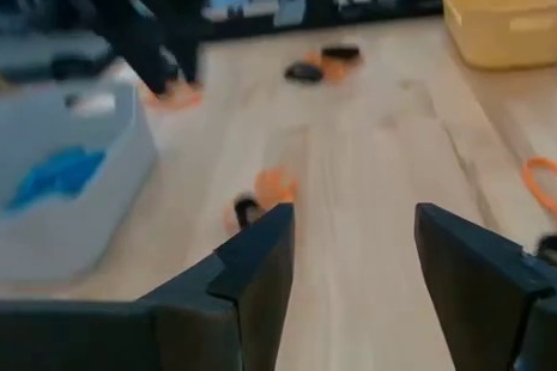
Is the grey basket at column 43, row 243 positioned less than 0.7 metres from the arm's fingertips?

yes

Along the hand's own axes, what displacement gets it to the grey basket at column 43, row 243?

0.208 metres to the left, 0.094 metres down, 0.139 metres forward

